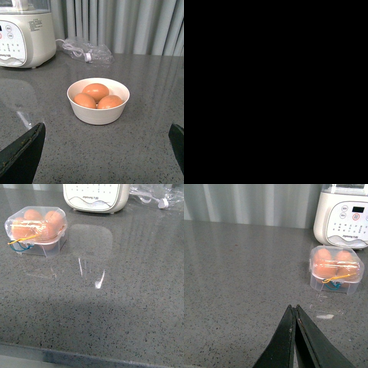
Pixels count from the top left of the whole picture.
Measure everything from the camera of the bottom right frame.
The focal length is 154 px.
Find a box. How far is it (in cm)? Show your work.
Pixel: (337, 269)
Endpoints: (309, 266), (363, 272)
Size in the image = √((363 − 309)² + (272 − 266)²) = 54 px
Actual size ≈ 10.6 cm
Distance = focal length × actual size / size in the image = 154 × 10.6 / 54 = 30.2 cm
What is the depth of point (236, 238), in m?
0.57
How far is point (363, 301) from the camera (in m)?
0.30
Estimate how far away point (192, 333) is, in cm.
22.1
